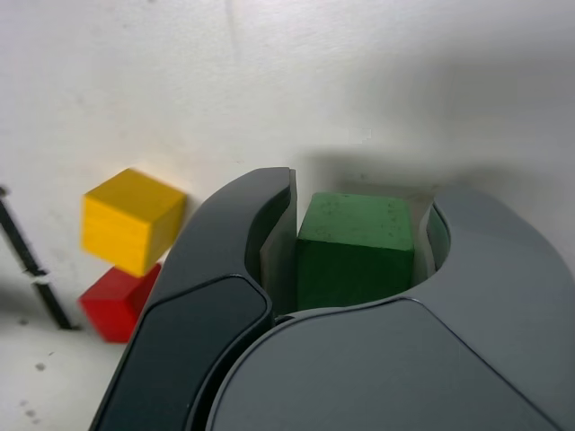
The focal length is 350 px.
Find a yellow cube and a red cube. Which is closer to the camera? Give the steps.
Yellow cube: at (132, 211), depth ≈ 19.1 cm
Red cube: at (112, 304), depth ≈ 22.9 cm
Comparison: 19.1 < 22.9
Closer to the camera: yellow cube
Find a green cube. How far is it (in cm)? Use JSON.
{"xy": [354, 238], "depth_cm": 11.4}
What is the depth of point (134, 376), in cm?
6.0
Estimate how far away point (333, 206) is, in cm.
13.4
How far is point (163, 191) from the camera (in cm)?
21.1
